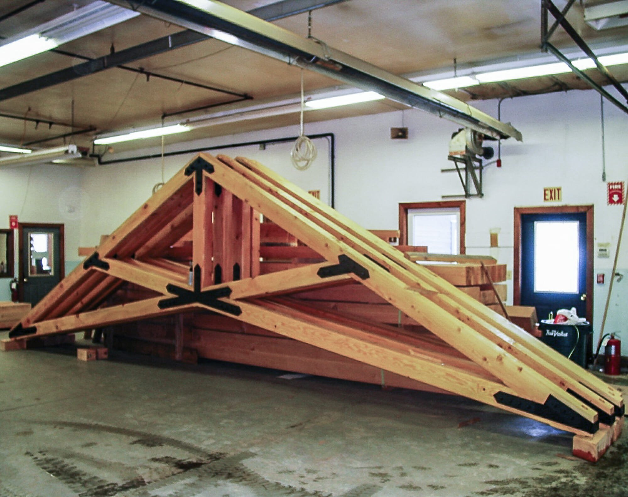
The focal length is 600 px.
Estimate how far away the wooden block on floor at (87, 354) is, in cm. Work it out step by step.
Edge pixels: (76, 354), (96, 354)
Actual span ~ 26.9 cm
Apparent span = 96 - 76 = 20 px
Distance = focal length * actual span / apparent span = 600 * 26.9 / 20 = 807.0 cm
